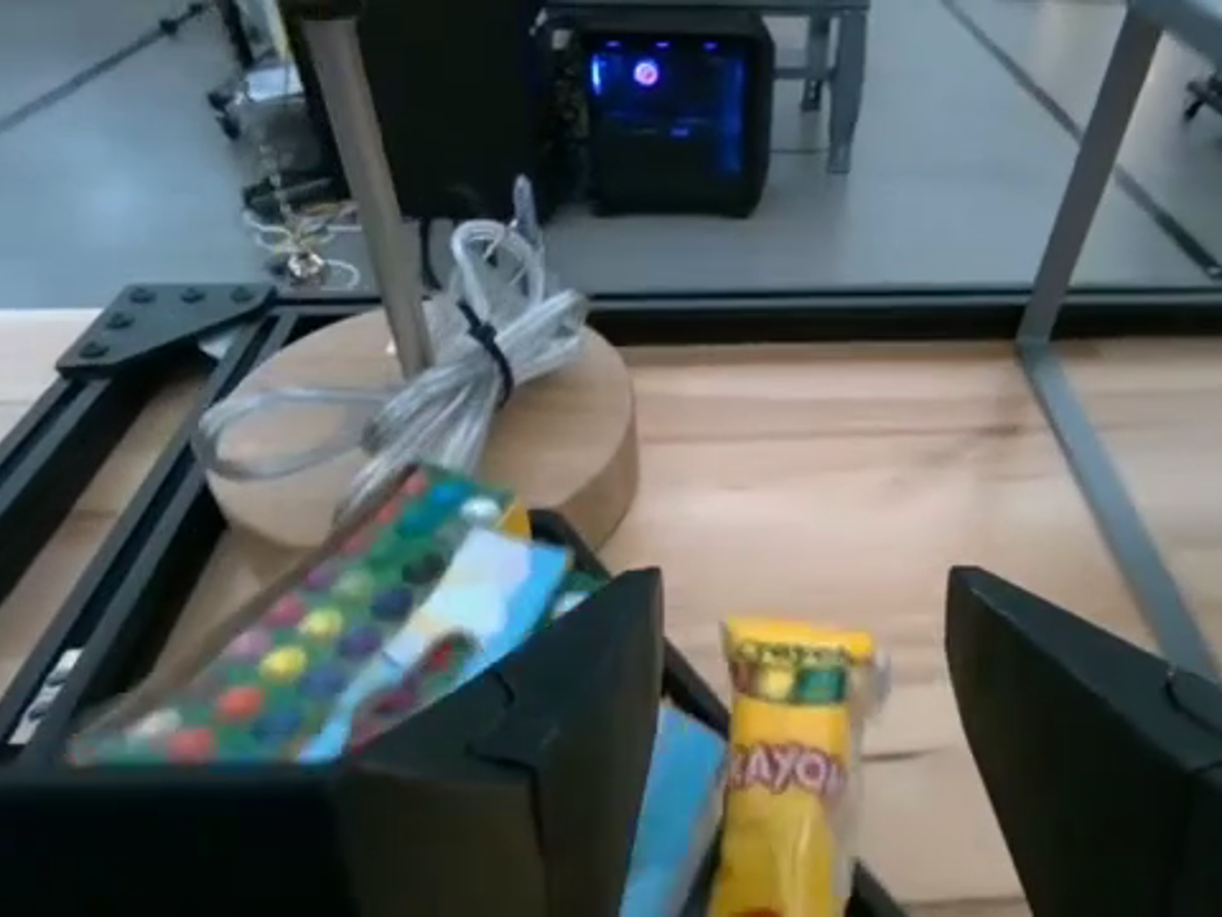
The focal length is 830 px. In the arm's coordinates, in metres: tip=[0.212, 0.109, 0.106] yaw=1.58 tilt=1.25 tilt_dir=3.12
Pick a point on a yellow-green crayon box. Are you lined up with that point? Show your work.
Yellow-green crayon box: at (787, 755)
Going straight down, the gripper lands at: (779, 763)
Gap right in the image: about 0.001 m
Gap up in the image: about 0.002 m
Image right, in the arm's axes = (cos(yaw), sin(yaw)) = (cos(1.58), sin(1.58)) = (-0.009, 1.000)
Image up, in the arm's axes = (-sin(yaw), cos(yaw)) = (-1.000, -0.009)
Move = gap right * image right + gap up * image up = 0.001 * (-0.009, 1.000) + 0.002 * (-1.000, -0.009) = (-0.002, 0.001) m
Goal = tip + move = (0.212, 0.109) + (-0.002, 0.001) = (0.210, 0.110) m
Length of the move = sqrt((-0.002)^2 + 0.001^2) = 0.002 m
Lined up (within 0.02 m)? 0.002 < 0.02, so yes
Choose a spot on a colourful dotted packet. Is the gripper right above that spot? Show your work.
Colourful dotted packet: at (337, 620)
Going straight down, the gripper lands at: (779, 763)
Gap right in the image: about -0.072 m
Gap up in the image: about 0.014 m
Image right, in the arm's axes = (cos(yaw), sin(yaw)) = (cos(1.58), sin(1.58)) = (-0.009, 1.000)
Image up, in the arm's axes = (-sin(yaw), cos(yaw)) = (-1.000, -0.009)
Move = gap right * image right + gap up * image up = -0.072 * (-0.009, 1.000) + 0.014 * (-1.000, -0.009) = (-0.013, -0.072) m
Goal = tip + move = (0.212, 0.109) + (-0.013, -0.072) = (0.199, 0.037) m
Length of the move = sqrt((-0.013)^2 + (-0.072)^2) = 0.073 m
Lined up (within 0.02 m)? 0.073 >= 0.02, so no
